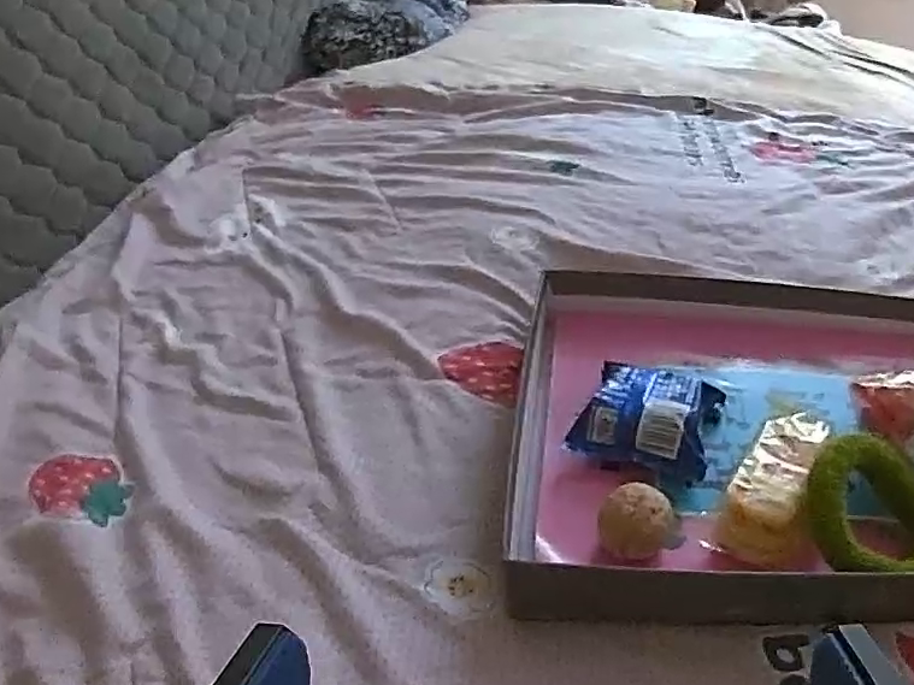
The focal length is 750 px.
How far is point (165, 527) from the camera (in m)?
0.323
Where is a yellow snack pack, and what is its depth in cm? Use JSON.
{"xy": [761, 512], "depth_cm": 31.7}
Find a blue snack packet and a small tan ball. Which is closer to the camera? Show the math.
Blue snack packet: at (641, 414), depth ≈ 36.7 cm
Small tan ball: at (635, 518), depth ≈ 31.7 cm
Comparison: 31.7 < 36.7
Closer: small tan ball
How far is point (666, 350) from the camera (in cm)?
45.0
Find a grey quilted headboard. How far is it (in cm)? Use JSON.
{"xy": [6, 77], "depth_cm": 47.8}
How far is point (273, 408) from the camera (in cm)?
39.8
